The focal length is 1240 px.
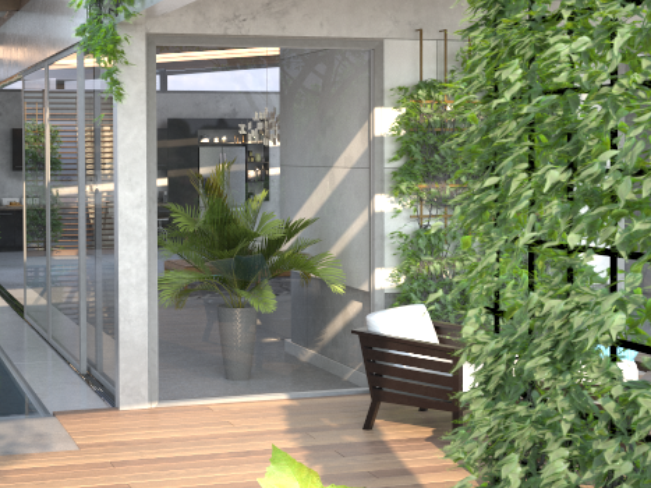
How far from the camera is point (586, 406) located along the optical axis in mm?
3361

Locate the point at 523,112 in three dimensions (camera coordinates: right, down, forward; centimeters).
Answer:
(51, -34, 324)

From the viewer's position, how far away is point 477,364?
3.71 m

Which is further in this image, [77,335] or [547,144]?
[77,335]

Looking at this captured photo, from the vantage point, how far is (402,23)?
924 centimetres

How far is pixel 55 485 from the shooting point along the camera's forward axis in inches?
264

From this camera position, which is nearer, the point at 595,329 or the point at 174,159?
the point at 595,329

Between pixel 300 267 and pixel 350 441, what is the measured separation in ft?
5.66

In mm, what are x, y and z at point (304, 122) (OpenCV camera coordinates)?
(-155, -898, 9079)

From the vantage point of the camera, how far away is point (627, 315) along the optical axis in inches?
125

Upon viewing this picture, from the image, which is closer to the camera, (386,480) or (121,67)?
(386,480)

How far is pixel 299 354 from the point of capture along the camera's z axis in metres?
9.19

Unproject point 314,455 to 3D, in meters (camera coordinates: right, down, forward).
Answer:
(-0.07, 1.26, 7.46)

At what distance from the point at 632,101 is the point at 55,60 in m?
8.74

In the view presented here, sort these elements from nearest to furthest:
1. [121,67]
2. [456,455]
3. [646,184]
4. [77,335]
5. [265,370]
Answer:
[646,184] < [456,455] < [121,67] < [265,370] < [77,335]

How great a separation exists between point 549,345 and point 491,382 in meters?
0.35

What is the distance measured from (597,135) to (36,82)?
9892 mm

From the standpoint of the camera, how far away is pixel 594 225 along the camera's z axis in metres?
3.26

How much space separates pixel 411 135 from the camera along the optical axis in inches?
364

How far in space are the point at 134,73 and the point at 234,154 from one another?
3.10 ft

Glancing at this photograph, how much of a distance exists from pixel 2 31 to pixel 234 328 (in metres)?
7.63

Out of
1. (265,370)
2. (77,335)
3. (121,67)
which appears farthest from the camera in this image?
(77,335)

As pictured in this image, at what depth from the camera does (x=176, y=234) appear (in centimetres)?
879
